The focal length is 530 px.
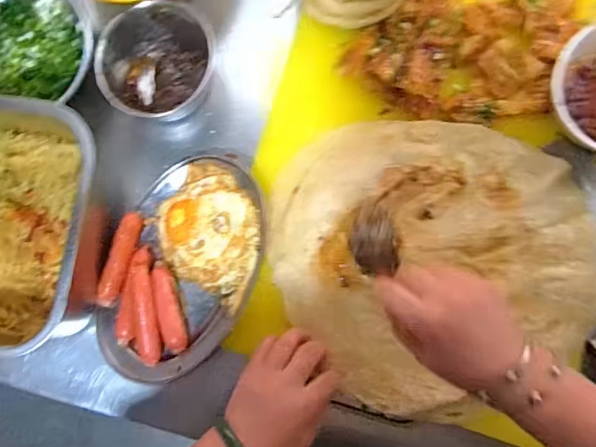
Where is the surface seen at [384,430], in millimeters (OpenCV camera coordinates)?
(84, 210, 542)

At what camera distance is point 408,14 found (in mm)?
568

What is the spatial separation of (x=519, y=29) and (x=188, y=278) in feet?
1.36

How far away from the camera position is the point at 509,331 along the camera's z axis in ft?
1.34

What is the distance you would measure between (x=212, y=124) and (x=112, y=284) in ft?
0.71

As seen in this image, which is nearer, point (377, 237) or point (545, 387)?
point (545, 387)

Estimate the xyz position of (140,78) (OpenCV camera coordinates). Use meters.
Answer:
(-0.178, -0.161, 0.581)

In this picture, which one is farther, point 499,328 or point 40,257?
point 40,257

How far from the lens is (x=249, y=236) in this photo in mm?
527

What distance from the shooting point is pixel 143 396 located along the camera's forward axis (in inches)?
20.78

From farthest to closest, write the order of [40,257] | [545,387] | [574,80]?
1. [574,80]
2. [40,257]
3. [545,387]

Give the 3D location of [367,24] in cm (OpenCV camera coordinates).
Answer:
(6.7, -20.2, 57.3)

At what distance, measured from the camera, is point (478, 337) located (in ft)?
1.31

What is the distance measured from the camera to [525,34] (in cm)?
58.3

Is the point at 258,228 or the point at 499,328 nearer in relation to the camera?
the point at 499,328

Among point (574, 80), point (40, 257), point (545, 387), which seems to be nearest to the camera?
point (545, 387)

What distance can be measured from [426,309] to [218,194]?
238 millimetres

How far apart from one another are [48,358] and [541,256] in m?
0.52

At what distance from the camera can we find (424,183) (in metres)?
0.56

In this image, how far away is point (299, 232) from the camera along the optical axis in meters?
0.54

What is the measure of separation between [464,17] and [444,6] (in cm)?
2.3

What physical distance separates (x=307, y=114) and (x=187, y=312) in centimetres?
24.9

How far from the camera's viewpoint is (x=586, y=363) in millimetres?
545
